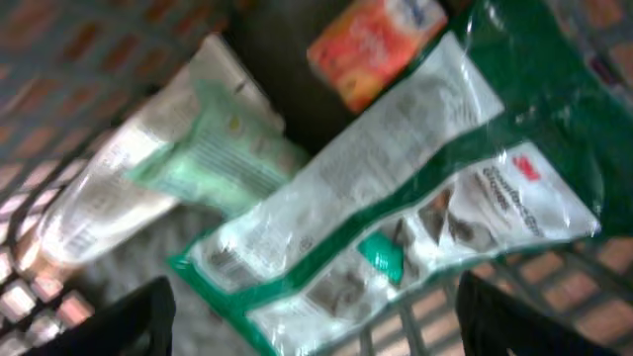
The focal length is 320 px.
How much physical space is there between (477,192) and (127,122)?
21.7cm

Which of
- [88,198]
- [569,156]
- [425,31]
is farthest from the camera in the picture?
[88,198]

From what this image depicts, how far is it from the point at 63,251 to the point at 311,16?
0.762 feet

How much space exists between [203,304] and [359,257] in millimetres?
146

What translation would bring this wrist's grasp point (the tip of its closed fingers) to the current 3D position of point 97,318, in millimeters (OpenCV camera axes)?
(-46, -4, -28)

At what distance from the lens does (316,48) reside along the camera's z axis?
0.626 ft

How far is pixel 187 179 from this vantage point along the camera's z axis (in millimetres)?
171

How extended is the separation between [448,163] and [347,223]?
70 mm

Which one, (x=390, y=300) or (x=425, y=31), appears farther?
(x=390, y=300)

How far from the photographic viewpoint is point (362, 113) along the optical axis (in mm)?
201

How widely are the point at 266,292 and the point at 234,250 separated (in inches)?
1.50

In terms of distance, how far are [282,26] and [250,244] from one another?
144mm

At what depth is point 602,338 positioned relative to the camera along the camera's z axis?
0.453ft

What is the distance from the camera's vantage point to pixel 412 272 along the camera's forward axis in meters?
0.224

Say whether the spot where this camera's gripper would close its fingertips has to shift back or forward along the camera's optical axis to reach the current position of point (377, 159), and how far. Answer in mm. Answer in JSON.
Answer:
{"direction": "forward", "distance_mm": 91}

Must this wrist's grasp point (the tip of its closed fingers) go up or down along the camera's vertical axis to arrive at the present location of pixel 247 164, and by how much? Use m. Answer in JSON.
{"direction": "up", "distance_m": 0.041}

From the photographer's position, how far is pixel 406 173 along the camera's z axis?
0.190m

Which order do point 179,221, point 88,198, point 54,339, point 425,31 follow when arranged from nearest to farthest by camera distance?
1. point 54,339
2. point 425,31
3. point 88,198
4. point 179,221

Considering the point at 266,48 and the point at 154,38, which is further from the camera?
the point at 266,48

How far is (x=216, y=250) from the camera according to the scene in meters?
0.215

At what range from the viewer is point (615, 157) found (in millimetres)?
151

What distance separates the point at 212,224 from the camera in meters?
0.253

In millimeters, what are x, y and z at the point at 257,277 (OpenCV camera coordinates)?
(-40, 66, 214)

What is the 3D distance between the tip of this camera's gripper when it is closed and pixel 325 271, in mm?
121

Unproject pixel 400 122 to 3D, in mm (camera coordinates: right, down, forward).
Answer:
(47, -32, 184)

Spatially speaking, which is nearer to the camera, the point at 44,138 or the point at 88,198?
the point at 44,138

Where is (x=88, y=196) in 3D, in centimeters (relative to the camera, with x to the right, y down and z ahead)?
(-15.1, 1.2, 20.9)
